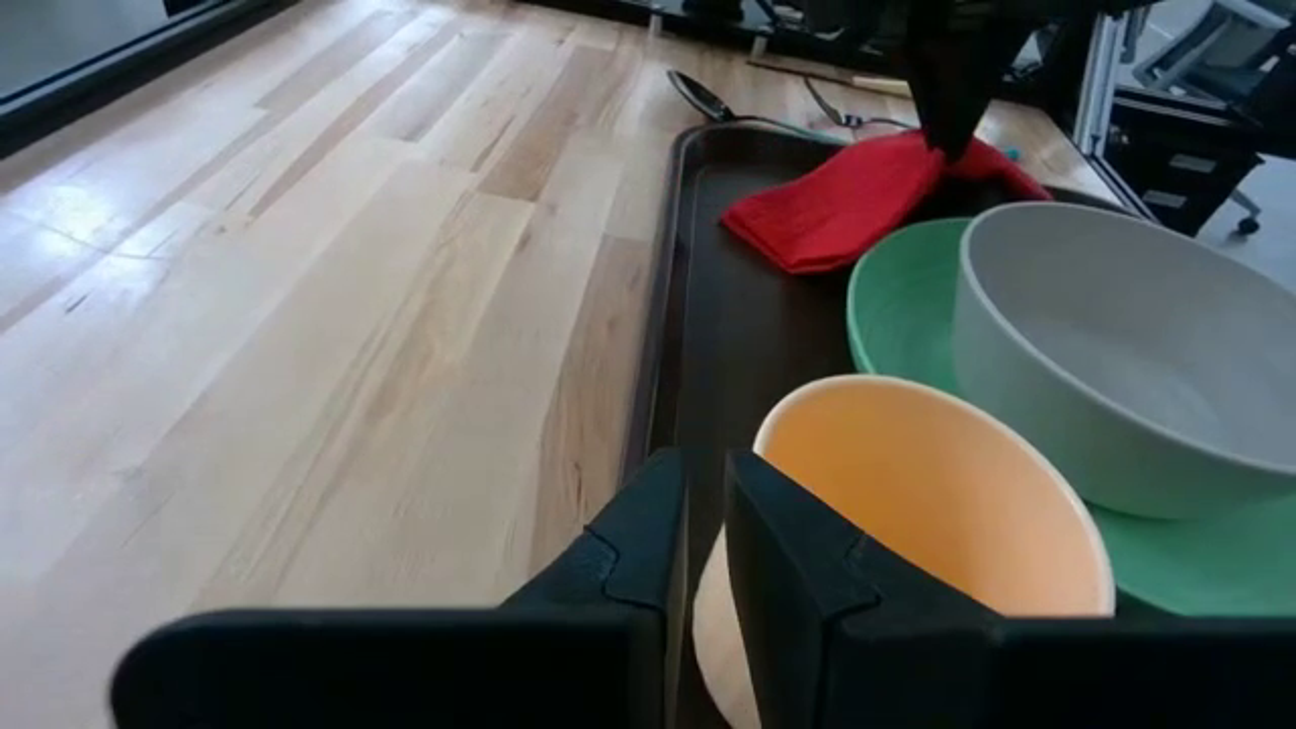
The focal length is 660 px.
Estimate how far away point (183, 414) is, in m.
0.25
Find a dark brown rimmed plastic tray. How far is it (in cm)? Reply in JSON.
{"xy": [744, 337], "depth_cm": 33.5}
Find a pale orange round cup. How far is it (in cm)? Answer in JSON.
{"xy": [906, 458], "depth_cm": 19.1}
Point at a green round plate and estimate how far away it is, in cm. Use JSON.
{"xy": [1203, 565], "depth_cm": 25.7}
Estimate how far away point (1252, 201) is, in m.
2.91
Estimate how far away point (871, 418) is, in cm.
18.7
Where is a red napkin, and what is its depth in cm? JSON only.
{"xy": [813, 221], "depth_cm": 40.1}
